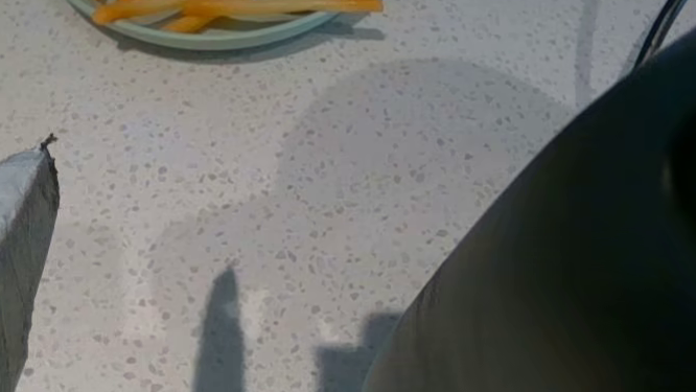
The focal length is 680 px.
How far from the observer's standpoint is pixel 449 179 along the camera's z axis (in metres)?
0.328

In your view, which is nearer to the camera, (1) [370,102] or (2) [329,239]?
(2) [329,239]

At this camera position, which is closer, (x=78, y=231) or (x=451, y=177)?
(x=78, y=231)

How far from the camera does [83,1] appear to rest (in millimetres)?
316

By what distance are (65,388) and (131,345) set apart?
3.0cm

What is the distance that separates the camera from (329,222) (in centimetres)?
30.8

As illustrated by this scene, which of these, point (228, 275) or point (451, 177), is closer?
point (228, 275)

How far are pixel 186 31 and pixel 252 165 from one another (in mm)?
76

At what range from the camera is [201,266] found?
28.8cm

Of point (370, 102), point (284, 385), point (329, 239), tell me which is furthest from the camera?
point (370, 102)

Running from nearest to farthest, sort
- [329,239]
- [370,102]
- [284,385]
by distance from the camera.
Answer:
[284,385], [329,239], [370,102]

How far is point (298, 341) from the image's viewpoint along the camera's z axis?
0.277 m

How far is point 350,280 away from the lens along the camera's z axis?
0.965 feet

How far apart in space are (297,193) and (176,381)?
10.1 centimetres

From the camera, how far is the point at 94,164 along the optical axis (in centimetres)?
30.4

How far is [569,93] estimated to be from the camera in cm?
36.3

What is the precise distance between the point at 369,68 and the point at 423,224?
9.2cm

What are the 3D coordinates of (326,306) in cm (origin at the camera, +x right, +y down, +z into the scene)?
(-1.0, 4.7, 28.6)

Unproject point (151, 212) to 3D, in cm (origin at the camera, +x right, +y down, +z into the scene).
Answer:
(-8.8, 0.8, 29.6)

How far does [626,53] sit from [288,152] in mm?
191

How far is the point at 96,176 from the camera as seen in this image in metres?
0.301

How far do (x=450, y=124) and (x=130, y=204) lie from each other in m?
0.160

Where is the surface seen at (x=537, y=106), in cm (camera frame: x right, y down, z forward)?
(9.4, -4.5, 35.7)
